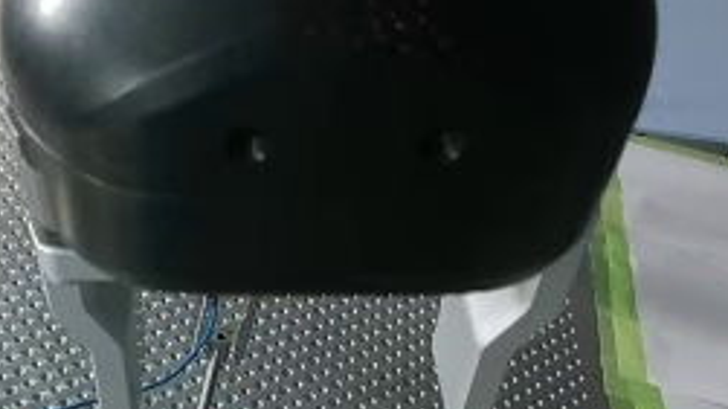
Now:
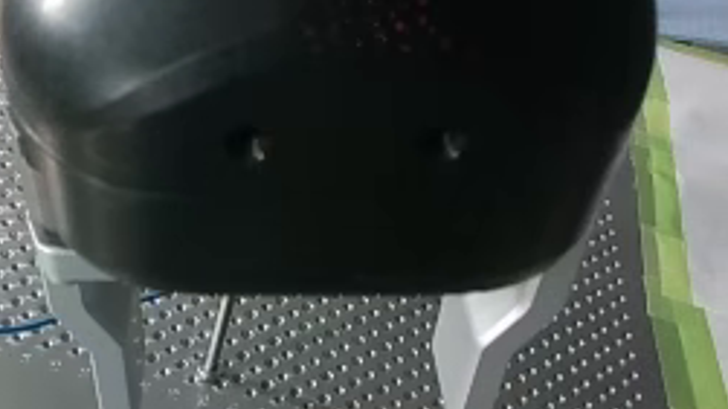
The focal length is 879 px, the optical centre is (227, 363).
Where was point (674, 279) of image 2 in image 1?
[630, 359]
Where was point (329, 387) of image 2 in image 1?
out of view
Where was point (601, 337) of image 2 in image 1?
out of view
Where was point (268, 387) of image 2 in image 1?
out of view
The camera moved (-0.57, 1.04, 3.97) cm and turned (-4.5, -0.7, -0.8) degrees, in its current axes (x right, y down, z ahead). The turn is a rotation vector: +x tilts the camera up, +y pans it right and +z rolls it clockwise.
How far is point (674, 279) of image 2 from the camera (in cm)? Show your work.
Match in image 1: (630, 359)
Lens distortion: small
With the camera's turn undone = (630, 359) rotated by (4.5, 0.7, 0.8) degrees = (645, 295)
Parallax in x = 645 − 674 = -29 px
Pixels from centre = 645 − 227 = 418 px
Depth = (focal length × move right − pixels from centre × move ahead) / parallax = (879 × (-0.57) − 418 × 3.97) / (-29) = (-501.03 − 1659.46) / (-29) = -2160.49 / (-29) = 74.5 cm
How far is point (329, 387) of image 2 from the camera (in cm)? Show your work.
Match in image 1: out of view, so can't triangulate
Depth ≈ 60.5 cm
